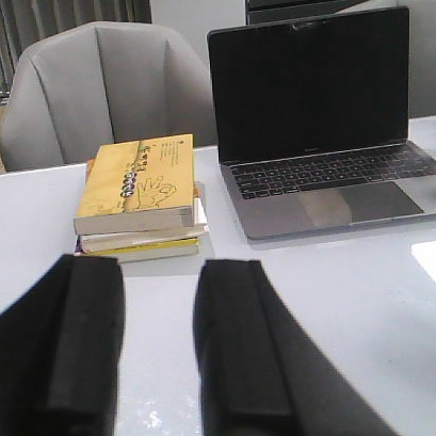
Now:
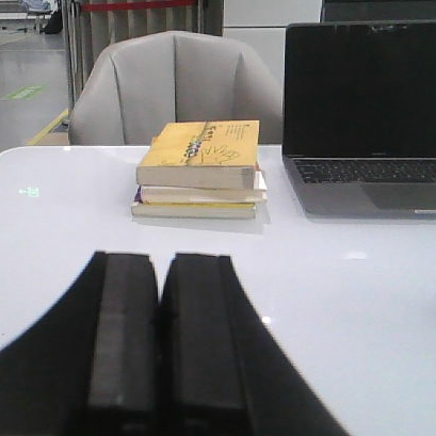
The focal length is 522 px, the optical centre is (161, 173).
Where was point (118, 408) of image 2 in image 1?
on the gripper
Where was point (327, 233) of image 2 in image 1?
[269, 263]
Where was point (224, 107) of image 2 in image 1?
[157, 99]
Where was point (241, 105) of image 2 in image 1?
[173, 96]
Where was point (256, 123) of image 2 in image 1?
[189, 137]
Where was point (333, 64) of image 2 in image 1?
[258, 68]
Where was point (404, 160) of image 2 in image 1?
[336, 154]
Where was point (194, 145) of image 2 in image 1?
[129, 179]
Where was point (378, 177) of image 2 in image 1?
[313, 181]
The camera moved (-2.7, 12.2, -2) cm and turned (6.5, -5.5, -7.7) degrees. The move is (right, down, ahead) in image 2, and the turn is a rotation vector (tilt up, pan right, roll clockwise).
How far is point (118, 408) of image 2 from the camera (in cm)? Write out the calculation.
In image 1: it moves with the camera, so can't triangulate
Depth by eye ≈ 7.3 cm
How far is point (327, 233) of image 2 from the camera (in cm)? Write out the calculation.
In image 1: (269, 263)
Lens distortion: small
Corrected for the turn = (269, 263) rotated by (-6.5, 5.5, 7.7) degrees = (308, 346)
Shift in y = 346 - 233 = 113 px
Pixels from centre = 346 - 173 = 173 px
Depth = (focal length * move down - pixels from centre * move ahead) / shift = (522 * 12.2 - 173 * (-2)) / 113 = (6368.4 - (-346)) / 113 = 6714.4 / 113 = 59.4 cm
